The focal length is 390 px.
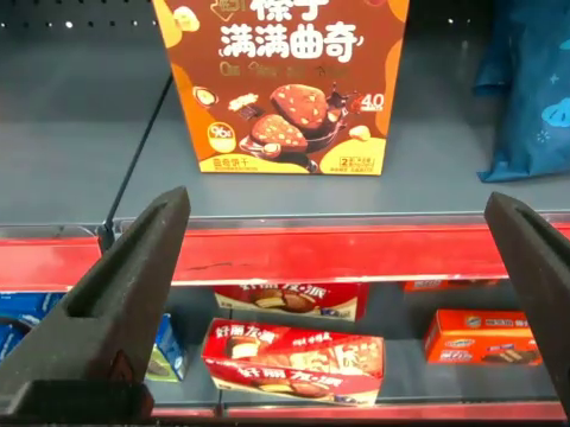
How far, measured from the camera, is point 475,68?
0.381 m

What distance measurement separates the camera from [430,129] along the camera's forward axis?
317 millimetres

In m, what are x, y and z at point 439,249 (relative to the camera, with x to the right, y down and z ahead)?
(0.105, 0.025, 0.255)

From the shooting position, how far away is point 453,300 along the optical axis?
0.626 metres

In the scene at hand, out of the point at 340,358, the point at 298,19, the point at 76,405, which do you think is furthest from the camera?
the point at 340,358

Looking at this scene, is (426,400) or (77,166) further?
(426,400)

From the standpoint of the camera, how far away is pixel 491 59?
0.346 meters

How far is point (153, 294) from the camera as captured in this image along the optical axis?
3.79 inches

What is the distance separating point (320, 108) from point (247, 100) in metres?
0.046

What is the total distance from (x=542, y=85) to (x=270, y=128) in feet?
0.590

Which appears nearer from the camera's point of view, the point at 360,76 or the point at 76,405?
the point at 76,405

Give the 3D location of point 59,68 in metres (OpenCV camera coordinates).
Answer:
(-0.232, -0.151, 0.416)

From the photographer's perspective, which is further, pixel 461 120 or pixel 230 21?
pixel 461 120

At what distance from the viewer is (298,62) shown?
0.726 ft

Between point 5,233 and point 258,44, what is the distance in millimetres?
218

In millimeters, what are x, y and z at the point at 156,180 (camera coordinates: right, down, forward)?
(-96, -25, 300)

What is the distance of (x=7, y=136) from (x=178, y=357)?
1.196 feet

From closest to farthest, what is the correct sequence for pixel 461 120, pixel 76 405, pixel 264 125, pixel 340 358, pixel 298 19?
pixel 76 405, pixel 298 19, pixel 264 125, pixel 461 120, pixel 340 358

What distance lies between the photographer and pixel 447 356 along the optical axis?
55.1cm

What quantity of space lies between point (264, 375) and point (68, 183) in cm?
34.2

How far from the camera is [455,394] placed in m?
0.540

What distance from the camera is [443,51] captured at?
406 mm

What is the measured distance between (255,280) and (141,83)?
0.242 m
